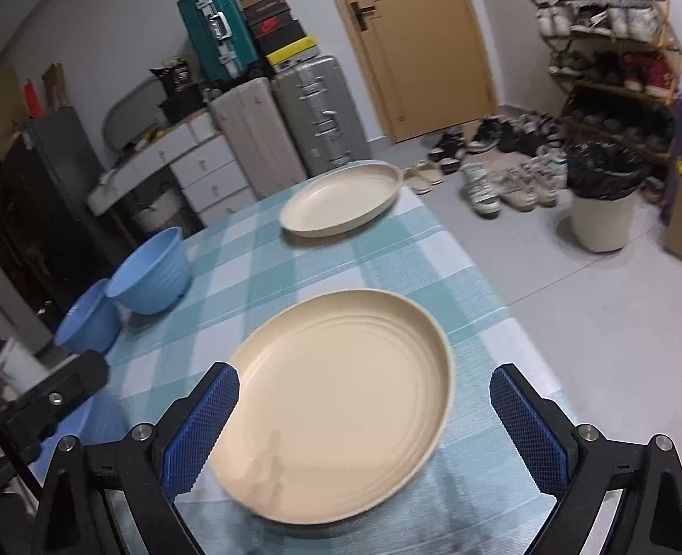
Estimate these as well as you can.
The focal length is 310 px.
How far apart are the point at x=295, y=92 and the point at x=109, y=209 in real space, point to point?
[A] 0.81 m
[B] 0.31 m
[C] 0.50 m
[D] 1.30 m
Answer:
D
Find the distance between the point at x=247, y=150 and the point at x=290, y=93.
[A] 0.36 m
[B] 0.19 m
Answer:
A
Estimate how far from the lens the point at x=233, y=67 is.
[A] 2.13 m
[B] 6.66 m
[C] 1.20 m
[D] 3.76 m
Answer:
C
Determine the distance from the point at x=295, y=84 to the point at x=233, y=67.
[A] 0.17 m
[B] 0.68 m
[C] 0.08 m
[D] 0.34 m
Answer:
D
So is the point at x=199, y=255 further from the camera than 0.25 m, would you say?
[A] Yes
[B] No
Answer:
A
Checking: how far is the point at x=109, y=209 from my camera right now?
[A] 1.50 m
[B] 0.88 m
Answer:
A
